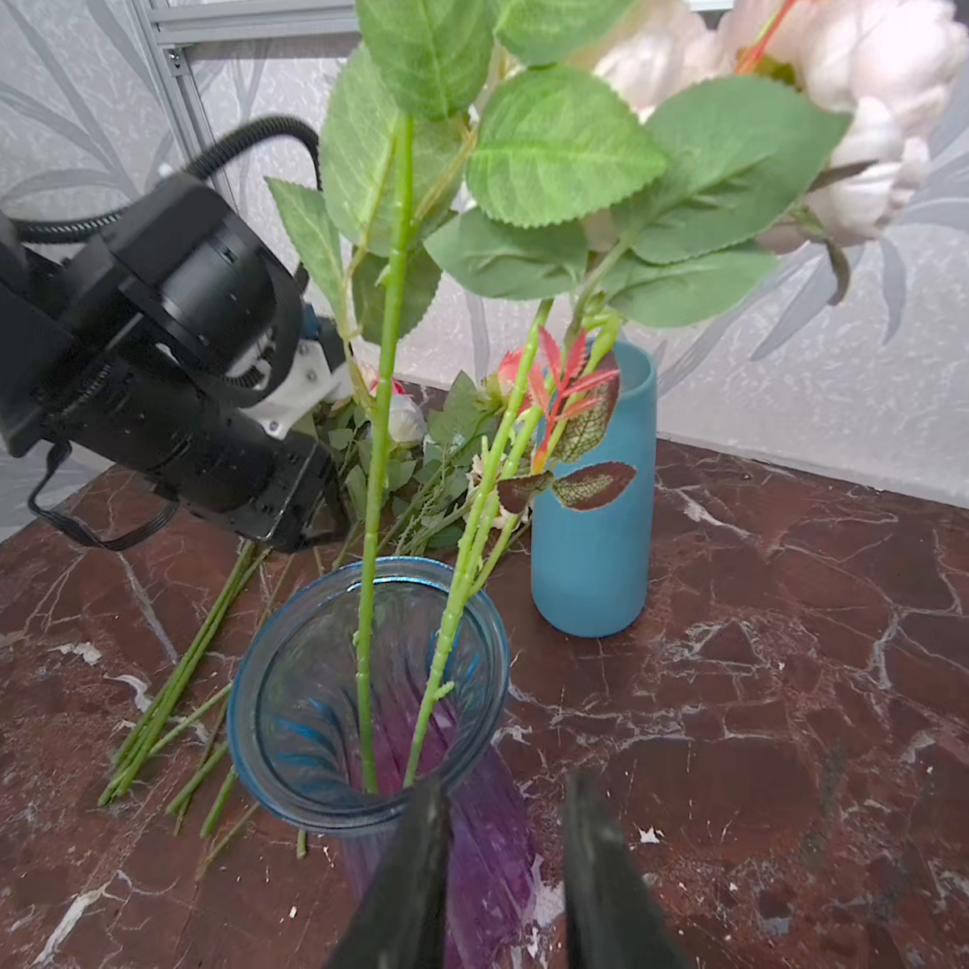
(1) depth from camera for the teal cylinder vase at pixel [592, 569]
[m]
Solution: 0.403 meters.
(2) teleop check: sideways distance from claw to the teal cylinder vase at pixel [592, 569]? [m]
Solution: Right: 0.074 meters.
